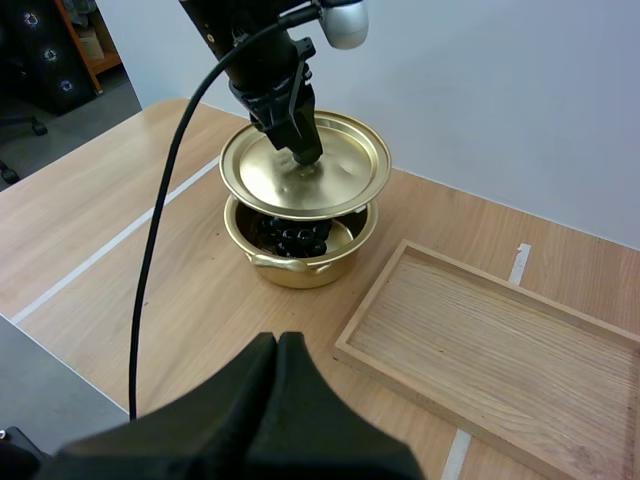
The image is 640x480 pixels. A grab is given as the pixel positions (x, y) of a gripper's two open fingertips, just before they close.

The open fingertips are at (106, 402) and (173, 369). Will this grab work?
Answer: Yes

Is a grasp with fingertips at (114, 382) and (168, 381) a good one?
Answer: Yes

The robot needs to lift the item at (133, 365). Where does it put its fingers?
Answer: [[125, 386], [154, 386]]

